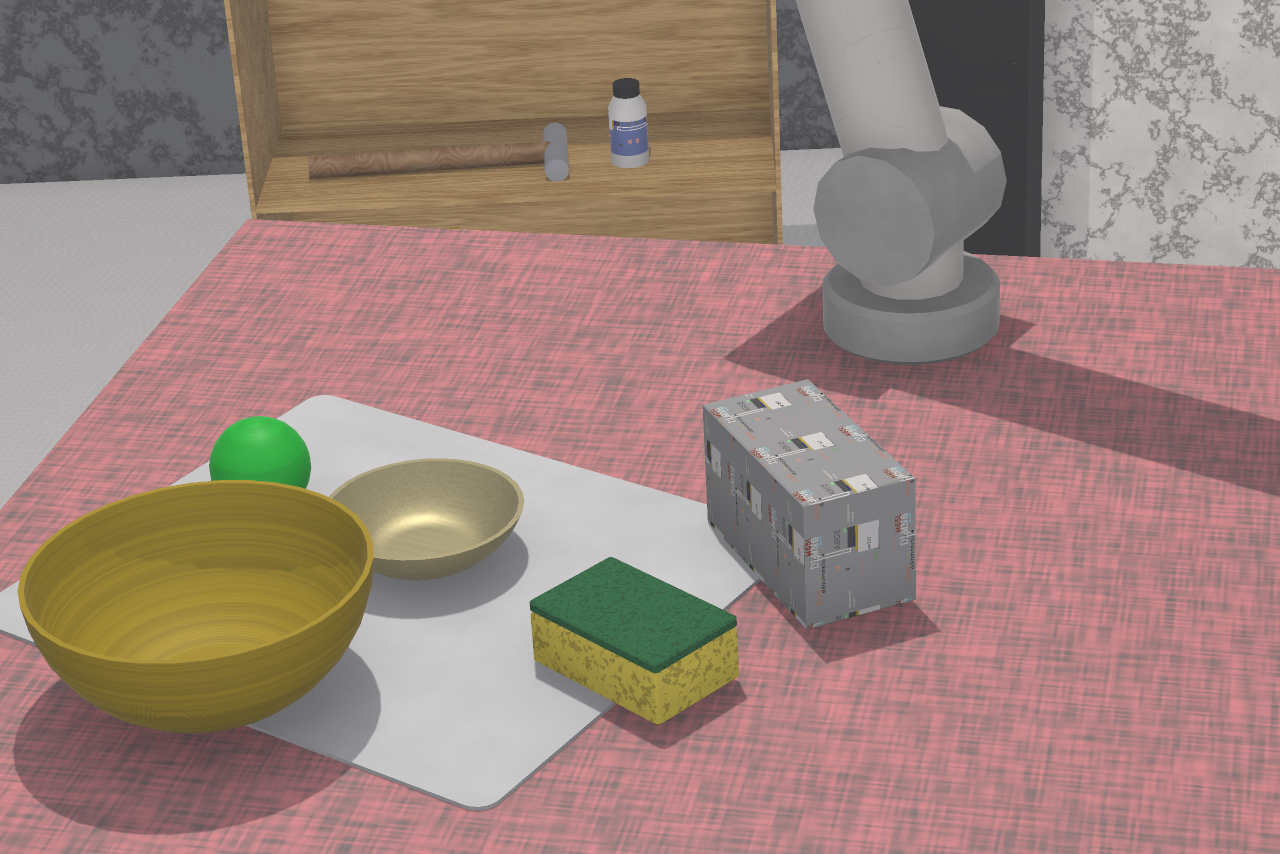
the bowl at [200, 601] distance from lens (feet) = 4.8
depth to the box at [810, 503] (feet) = 4.6
camera range to the sponge at [635, 639] (feet) = 4.5
